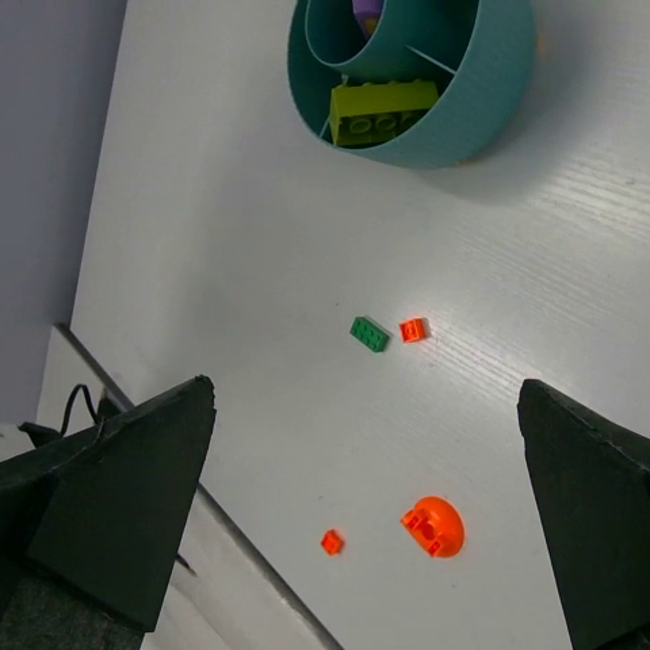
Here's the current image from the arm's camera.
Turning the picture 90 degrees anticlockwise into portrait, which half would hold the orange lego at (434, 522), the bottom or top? top
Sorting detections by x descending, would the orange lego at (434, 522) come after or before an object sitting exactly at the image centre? before
